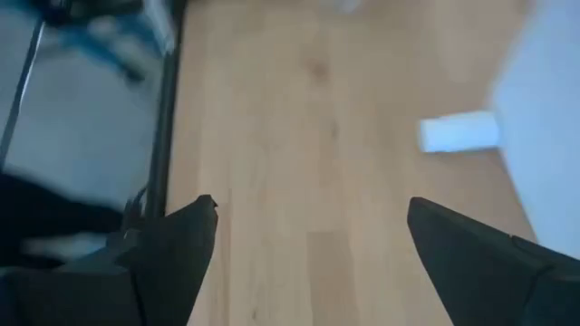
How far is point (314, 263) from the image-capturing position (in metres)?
0.322

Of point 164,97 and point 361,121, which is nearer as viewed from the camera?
point 361,121

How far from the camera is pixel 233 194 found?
37.3cm

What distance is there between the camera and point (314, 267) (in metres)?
0.321

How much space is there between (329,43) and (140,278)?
0.403m

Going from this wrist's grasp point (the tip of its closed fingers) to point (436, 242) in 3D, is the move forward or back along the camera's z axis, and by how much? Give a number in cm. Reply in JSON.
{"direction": "back", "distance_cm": 2.1}

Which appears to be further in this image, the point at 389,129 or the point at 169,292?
the point at 389,129

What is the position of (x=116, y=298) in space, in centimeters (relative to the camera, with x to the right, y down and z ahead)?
(-3.2, 2.5, 5.4)

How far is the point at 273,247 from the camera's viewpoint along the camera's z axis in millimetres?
339

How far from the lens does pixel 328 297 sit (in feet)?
1.011

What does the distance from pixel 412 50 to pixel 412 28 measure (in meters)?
0.034

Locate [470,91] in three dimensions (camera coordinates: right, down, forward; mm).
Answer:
(208, -83, 338)

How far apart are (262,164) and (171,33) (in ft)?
0.877

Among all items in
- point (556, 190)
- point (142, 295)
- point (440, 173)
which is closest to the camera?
point (142, 295)

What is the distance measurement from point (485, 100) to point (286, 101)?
0.770 ft

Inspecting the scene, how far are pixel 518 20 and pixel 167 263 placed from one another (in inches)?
17.91

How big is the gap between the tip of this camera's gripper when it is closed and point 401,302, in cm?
23.8

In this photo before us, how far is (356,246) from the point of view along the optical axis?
1.039ft

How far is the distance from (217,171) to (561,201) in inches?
13.88

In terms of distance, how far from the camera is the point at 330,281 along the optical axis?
312mm

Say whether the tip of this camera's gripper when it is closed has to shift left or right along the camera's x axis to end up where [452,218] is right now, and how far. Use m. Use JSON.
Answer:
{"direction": "right", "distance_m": 0.035}

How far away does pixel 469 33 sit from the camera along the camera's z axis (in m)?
0.359

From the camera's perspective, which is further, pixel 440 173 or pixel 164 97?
pixel 164 97

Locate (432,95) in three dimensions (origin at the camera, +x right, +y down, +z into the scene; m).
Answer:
(0.168, -0.080, 0.347)

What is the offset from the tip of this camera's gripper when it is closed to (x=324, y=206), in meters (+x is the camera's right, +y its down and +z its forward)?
(0.028, 0.032, 0.230)

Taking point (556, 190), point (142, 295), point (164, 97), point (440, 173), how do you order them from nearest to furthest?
point (142, 295) → point (556, 190) → point (440, 173) → point (164, 97)

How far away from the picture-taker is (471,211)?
300 millimetres
